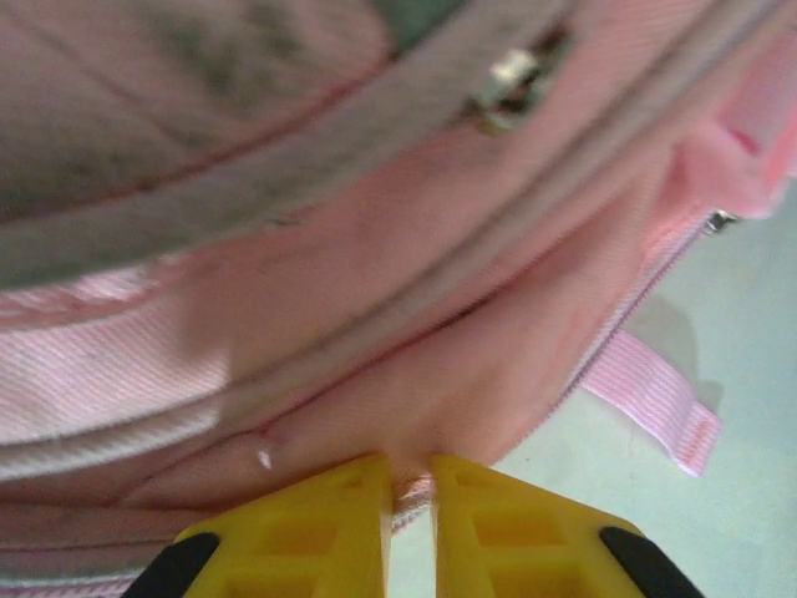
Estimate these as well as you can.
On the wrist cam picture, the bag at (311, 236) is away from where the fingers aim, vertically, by 5 cm up.
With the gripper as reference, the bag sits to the left.
